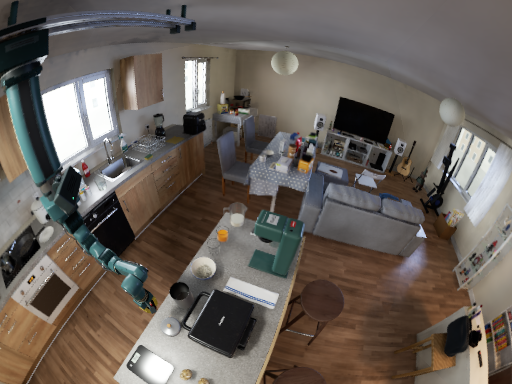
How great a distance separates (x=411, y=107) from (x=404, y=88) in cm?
52.5

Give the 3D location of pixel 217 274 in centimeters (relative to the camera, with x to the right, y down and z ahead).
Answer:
(-22.9, 49.1, 106.4)

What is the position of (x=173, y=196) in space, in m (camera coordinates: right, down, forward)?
(-1.298, 0.071, 2.854)

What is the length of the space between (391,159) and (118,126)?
6.163m

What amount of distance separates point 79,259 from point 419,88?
6.328m

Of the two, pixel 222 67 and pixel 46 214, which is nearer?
pixel 46 214

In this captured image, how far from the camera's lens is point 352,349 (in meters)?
1.307

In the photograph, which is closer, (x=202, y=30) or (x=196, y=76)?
(x=202, y=30)

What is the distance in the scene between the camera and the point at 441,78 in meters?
1.093

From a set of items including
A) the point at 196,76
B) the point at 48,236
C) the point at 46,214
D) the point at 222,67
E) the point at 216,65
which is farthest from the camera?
the point at 222,67

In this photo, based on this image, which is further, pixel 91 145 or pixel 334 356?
pixel 91 145

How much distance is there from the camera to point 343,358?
4.076ft

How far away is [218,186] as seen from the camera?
3.273m

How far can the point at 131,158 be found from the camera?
6.821 feet

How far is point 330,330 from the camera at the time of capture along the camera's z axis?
1506 mm

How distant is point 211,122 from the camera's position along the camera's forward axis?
13.957 ft

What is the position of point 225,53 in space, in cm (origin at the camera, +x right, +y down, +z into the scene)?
(-74.6, -338.6, 384.7)

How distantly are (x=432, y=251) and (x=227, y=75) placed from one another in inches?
234.48

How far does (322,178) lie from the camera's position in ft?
9.277

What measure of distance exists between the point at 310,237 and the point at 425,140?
177.80 inches

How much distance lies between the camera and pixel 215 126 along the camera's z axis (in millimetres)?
4514

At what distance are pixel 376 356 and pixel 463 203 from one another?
352.5cm

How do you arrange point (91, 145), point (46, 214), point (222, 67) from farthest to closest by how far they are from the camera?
1. point (222, 67)
2. point (91, 145)
3. point (46, 214)
